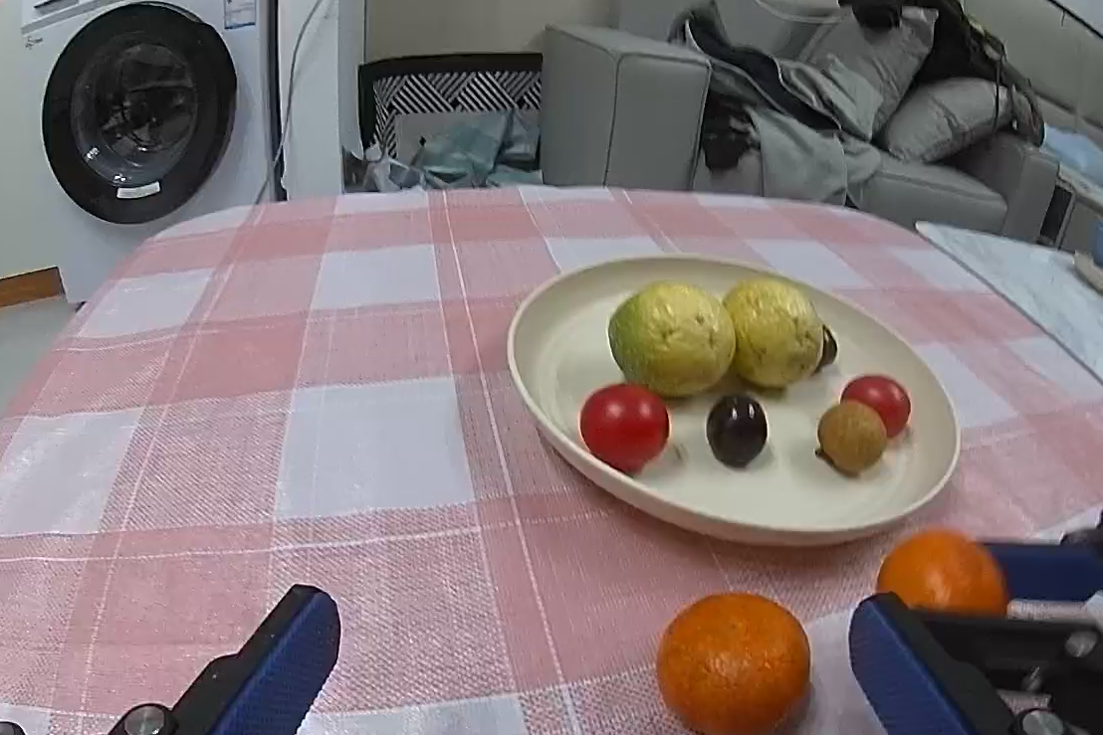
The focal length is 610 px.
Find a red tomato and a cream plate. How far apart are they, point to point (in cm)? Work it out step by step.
Red tomato: pixel (622, 417), depth ~ 20.8 cm
Cream plate: pixel (788, 497), depth ~ 21.8 cm
Difference across the image ~ 6.9 cm
Depth difference = 21.8 - 20.8 = 1.0 cm
Total distance = sqrt(difference across the image**2 + depth difference**2) = sqrt(6.9**2 + 1.0**2) = 7.0 cm
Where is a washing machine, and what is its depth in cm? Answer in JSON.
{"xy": [147, 36], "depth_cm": 77.6}
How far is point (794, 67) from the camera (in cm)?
118.5
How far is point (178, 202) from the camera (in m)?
0.977
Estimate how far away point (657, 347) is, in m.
0.231
